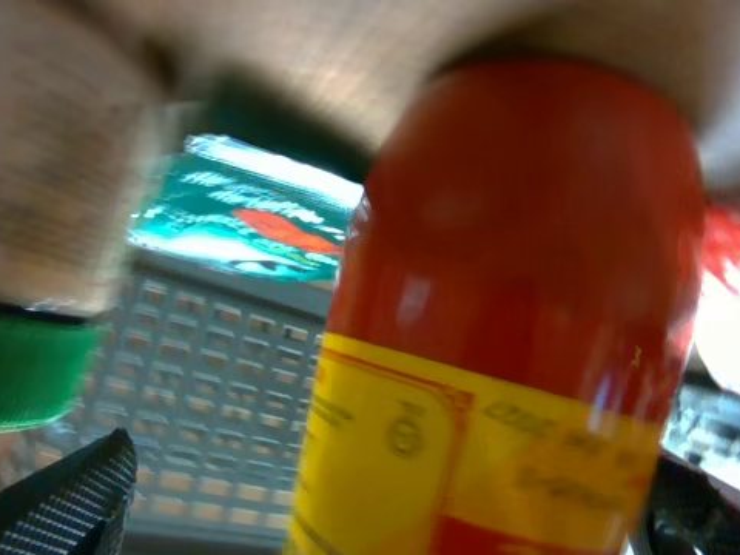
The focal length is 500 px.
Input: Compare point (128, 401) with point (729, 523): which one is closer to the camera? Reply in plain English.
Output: Point (729, 523) sits closer.
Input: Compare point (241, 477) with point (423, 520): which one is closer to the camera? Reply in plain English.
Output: Point (423, 520) sits closer.
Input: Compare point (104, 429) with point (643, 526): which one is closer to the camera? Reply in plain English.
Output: Point (643, 526) sits closer.
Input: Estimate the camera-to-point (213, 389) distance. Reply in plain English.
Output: 48.4 centimeters.
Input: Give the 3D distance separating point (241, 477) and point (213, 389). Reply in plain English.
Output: I get 9.0 centimeters.
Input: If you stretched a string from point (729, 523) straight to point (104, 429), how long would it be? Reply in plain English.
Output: It comes to 48.3 centimeters.
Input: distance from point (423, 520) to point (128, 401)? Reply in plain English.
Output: 45.2 centimeters or so.
